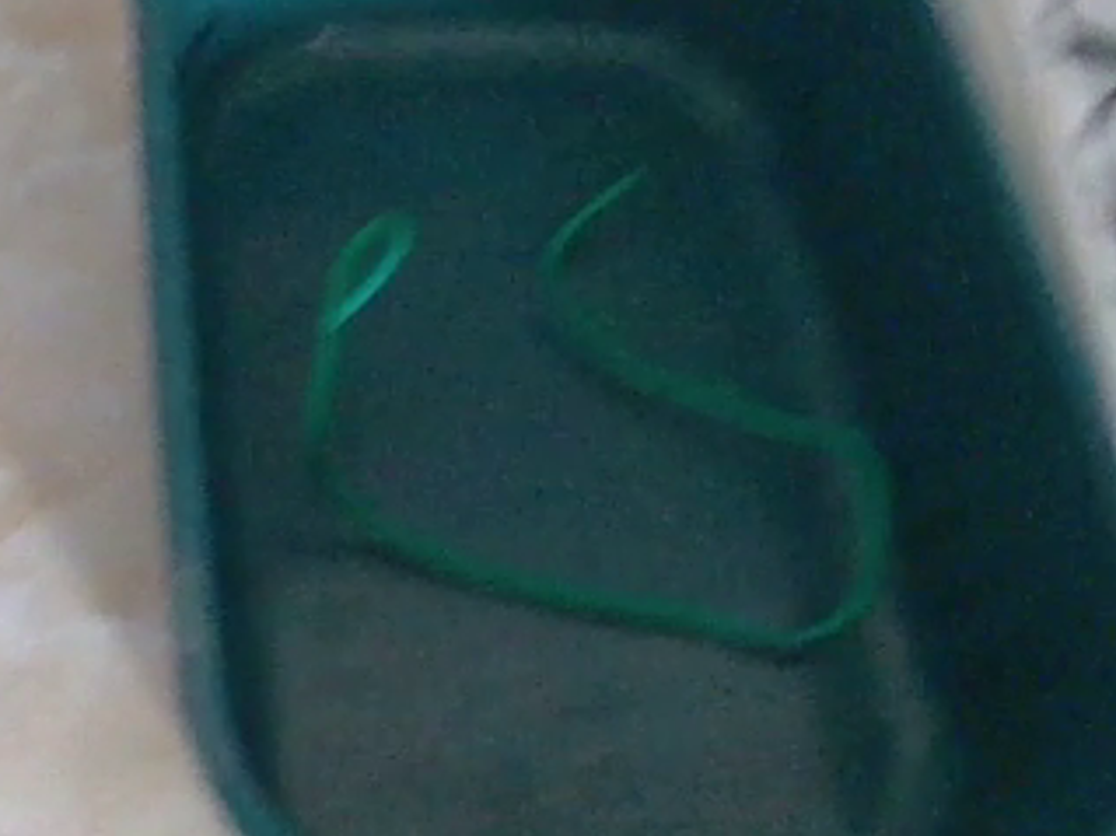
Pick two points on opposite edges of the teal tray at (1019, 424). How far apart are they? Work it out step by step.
Physical size ≈ 16.1 cm
Edge pixels: (162, 402), (1066, 332)
Size in the image = sqrt((1066 - 162)^2 + (402 - 332)^2) = 907 px
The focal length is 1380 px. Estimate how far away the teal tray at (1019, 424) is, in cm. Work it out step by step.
Distance = focal length * physical size / size in the image = 1380 * 16.1 / 907 = 24.5 cm
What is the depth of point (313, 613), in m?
0.272
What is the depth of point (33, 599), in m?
0.269
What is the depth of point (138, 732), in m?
0.261
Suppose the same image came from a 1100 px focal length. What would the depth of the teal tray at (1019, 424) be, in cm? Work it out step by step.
Distance = focal length * physical size / size in the image = 1100 * 16.1 / 907 = 19.5 cm
